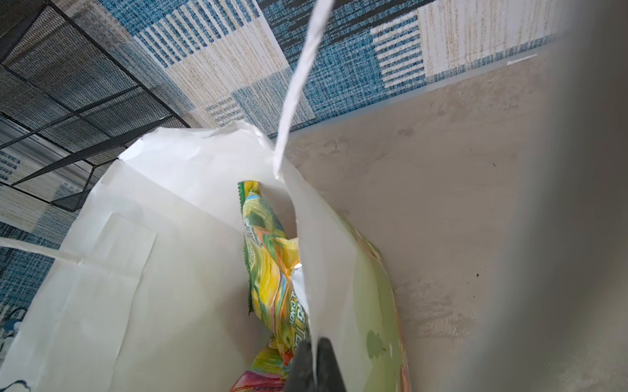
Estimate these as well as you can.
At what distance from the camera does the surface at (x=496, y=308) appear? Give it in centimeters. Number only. 27.8
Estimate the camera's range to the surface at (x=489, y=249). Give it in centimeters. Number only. 30.7
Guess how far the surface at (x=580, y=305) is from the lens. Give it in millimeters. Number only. 253
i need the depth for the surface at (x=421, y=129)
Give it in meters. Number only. 0.427
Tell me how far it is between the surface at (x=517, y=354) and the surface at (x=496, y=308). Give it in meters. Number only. 0.040
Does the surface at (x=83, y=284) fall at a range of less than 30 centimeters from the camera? yes
